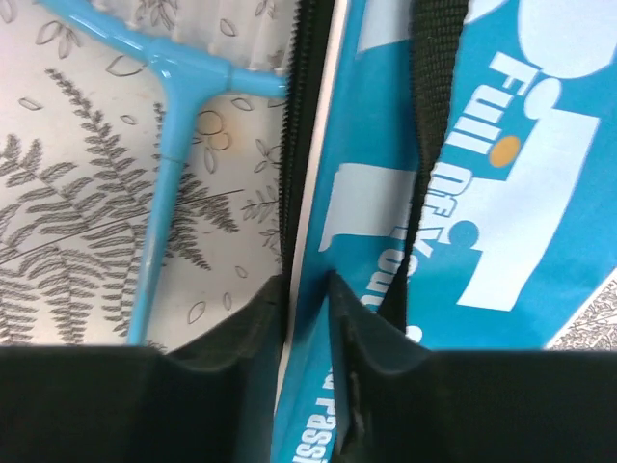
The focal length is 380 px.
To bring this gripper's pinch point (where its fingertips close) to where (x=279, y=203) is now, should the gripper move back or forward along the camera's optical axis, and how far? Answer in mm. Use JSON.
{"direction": "back", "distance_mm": 21}

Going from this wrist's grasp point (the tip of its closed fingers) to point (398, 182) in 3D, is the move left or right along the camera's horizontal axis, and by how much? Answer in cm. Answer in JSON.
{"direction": "right", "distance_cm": 3.2}

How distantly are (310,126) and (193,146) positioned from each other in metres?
0.038

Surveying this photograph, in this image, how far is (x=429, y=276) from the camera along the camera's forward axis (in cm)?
15.0

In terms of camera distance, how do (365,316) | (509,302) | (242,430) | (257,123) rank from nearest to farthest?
(242,430) → (365,316) → (257,123) → (509,302)

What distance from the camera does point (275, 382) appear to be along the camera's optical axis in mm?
124

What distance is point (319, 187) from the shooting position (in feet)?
0.392

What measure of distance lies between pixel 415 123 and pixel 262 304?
0.073 meters

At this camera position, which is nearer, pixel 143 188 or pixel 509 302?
pixel 143 188

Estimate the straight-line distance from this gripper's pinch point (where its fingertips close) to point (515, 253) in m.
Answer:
0.086

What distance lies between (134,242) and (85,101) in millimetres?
48

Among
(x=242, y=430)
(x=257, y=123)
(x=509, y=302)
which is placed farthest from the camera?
(x=509, y=302)

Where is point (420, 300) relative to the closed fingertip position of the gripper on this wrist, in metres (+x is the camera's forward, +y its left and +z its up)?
(0.006, -0.047, -0.007)

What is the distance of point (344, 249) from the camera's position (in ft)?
0.442

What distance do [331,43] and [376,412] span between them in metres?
0.090

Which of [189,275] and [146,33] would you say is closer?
[146,33]

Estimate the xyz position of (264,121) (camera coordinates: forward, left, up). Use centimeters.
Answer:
(12.0, 1.4, 3.6)

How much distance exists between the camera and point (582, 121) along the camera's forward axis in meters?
0.130

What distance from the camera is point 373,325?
0.094 m

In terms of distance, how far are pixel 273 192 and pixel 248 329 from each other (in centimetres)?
5.6

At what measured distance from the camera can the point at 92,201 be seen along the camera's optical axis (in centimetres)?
12.2

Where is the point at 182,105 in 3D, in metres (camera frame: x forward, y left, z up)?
(0.107, 0.036, 0.037)

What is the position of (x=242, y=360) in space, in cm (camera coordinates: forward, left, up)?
(7.0, 1.2, -2.3)

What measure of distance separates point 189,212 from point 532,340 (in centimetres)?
17.0

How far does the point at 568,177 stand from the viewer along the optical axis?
0.140 meters

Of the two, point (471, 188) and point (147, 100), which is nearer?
point (147, 100)

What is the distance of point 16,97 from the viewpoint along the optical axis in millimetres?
104
